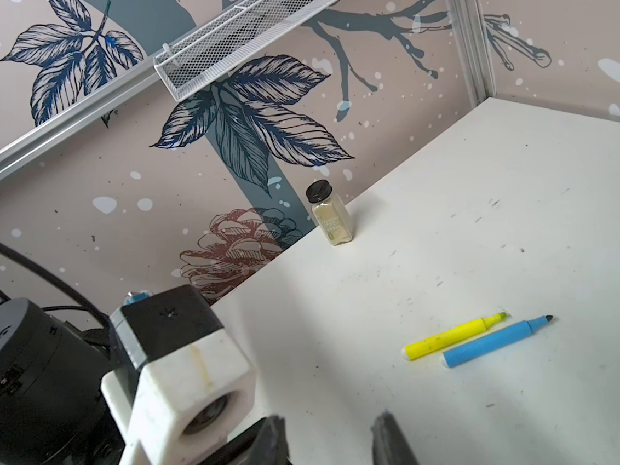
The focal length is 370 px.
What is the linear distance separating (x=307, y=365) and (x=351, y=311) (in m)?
0.09

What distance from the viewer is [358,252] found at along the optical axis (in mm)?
608

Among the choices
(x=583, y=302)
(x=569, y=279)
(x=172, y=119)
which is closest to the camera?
(x=583, y=302)

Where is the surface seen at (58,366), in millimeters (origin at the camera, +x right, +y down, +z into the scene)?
(-120, 60, 186)

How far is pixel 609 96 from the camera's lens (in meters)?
0.55

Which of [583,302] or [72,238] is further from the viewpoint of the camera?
[72,238]

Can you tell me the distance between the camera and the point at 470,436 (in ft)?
1.15

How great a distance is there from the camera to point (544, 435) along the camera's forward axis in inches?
12.62

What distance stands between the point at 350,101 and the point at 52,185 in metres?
0.53

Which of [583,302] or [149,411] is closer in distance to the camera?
[149,411]

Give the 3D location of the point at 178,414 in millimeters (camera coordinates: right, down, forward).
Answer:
(-37, 48, 108)

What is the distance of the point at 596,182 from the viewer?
0.47 meters

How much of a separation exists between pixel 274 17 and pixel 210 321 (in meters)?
0.54

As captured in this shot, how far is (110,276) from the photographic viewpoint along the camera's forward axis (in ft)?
2.29

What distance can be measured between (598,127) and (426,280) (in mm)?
352

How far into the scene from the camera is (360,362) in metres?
0.47

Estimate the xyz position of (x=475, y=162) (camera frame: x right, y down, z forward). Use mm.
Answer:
(286, -112, 617)

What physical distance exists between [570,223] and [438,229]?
0.17 metres

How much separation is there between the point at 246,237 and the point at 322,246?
0.570 ft

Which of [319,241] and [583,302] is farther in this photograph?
[319,241]

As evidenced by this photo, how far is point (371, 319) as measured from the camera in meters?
0.50

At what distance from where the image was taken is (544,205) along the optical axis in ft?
1.59

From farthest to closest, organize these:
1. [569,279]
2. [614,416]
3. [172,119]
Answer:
[172,119] > [569,279] > [614,416]
